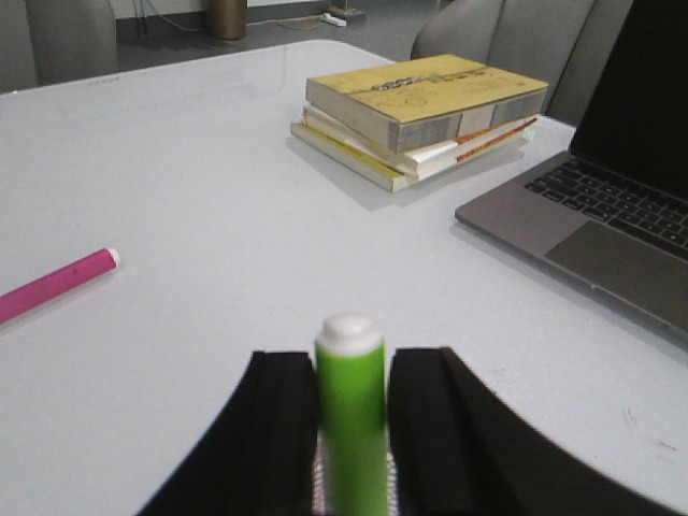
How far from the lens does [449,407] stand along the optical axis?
0.095 metres

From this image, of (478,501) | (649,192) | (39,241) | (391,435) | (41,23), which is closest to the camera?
(478,501)

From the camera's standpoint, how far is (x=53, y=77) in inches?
32.47

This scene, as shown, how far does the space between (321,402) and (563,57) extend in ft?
3.128

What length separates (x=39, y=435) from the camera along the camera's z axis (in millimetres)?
266

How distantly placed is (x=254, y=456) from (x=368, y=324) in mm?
38

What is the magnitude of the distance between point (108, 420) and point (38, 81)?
0.734 m

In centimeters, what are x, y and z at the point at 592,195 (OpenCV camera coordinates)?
(23.3, -4.7, 49.3)

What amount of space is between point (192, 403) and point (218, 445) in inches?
8.62

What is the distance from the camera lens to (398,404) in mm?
101

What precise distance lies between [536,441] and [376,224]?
14.41 inches

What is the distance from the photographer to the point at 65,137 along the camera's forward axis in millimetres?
522

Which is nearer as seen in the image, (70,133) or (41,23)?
(70,133)

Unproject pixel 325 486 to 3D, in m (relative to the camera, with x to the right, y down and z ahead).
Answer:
(-0.003, 0.054, 0.119)

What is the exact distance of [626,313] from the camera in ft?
1.230

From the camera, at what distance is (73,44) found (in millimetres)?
814

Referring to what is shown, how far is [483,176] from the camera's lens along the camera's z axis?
1.723 feet

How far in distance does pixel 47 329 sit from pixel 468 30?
832 millimetres

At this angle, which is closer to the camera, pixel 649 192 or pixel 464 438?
pixel 464 438

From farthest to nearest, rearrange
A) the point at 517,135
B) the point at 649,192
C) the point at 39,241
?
the point at 517,135 > the point at 649,192 > the point at 39,241

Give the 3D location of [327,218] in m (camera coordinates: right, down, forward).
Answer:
(-0.011, -0.022, 0.443)

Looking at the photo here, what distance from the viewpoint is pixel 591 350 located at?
0.343 metres

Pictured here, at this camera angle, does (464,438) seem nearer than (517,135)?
Yes
